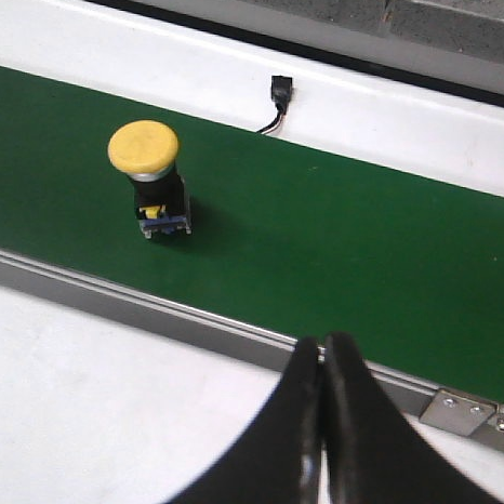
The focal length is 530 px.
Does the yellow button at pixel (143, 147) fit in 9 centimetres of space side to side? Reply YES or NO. YES
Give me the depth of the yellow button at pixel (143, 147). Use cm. 28.5 centimetres or so.
